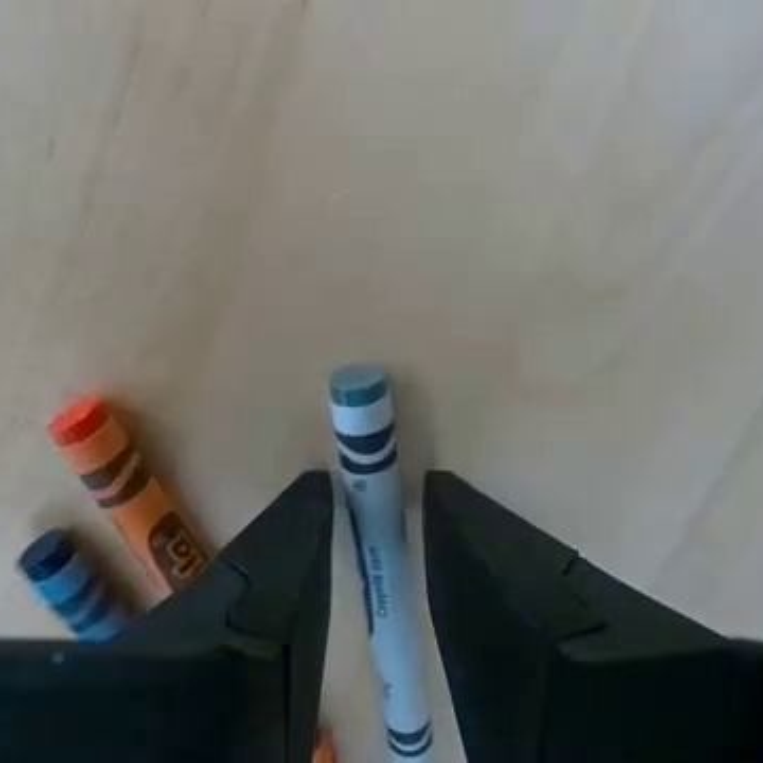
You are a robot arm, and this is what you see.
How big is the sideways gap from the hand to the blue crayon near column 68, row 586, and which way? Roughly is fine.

left 5 cm

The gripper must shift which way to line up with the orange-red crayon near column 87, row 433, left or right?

left

